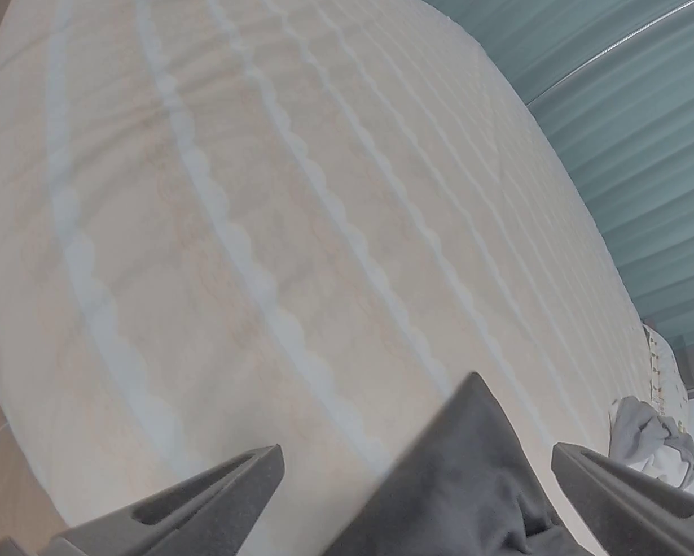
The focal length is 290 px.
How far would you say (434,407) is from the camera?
0.182 m

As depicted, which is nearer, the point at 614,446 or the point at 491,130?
the point at 614,446

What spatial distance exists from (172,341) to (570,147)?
1.703 meters

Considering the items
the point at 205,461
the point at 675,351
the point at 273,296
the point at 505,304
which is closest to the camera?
the point at 205,461

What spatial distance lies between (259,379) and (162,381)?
45 mm

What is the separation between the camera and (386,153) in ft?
0.876

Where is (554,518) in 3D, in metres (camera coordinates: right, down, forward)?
(0.185, 0.229, 0.174)

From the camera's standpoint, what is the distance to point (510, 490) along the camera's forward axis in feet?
0.527

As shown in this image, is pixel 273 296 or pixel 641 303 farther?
pixel 641 303

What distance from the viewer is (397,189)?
254mm

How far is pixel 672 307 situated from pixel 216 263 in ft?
6.325

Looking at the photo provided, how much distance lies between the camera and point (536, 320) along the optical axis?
11.86 inches

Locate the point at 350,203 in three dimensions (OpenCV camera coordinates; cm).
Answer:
(0.2, -5.6, 21.9)

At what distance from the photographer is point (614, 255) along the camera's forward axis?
1125 millimetres

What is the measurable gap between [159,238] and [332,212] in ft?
0.359

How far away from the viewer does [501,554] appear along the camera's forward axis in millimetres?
132

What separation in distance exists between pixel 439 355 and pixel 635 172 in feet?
5.189

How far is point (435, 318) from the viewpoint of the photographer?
0.710 feet

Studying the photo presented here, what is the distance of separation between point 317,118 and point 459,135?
245 mm

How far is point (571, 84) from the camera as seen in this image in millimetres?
1022

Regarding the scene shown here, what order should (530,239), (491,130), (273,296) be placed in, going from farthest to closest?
(491,130) → (530,239) → (273,296)

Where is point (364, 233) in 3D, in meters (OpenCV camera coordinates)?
(0.012, -0.033, 0.214)

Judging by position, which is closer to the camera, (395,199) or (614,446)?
(395,199)
